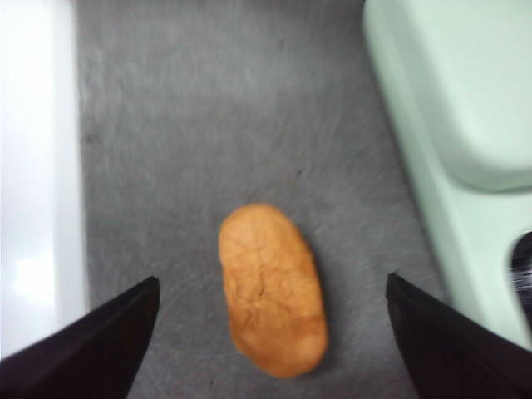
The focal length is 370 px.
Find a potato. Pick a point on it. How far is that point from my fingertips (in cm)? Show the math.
Where the fingertips would meet: at (275, 288), depth ≈ 12.3 cm
Potato: at (271, 308), depth ≈ 19.1 cm
Ahead = object depth - fingertip depth = 19.1 - 12.3 = 6.8 cm
Right of the fingertips ≈ -0.2 cm
Down from the fingertips ≈ 2.7 cm
Straight-line distance = √(ahead² + right² + down²) = √(6.8² + (-0.2)² + 2.7²) = 7.3 cm
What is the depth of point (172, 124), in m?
0.27
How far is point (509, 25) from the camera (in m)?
0.20
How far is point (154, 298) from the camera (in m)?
0.12
